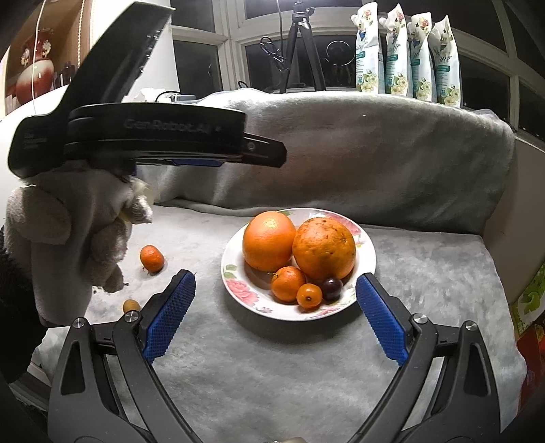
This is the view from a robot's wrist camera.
For this image, determine the depth of the small mandarin near (288, 284). Give it in m.
Approx. 0.202 m
Would you say the kumquat near (309, 296) or the flowered white plate near (366, 246) is farther from the camera?
The flowered white plate
Would point (267, 96) be more than 0.6 m from the camera in this shot? (yes/no)
No
Find the distance between the small longan near (131, 305) and the camera. Give it in m.
Approx. 0.204 m
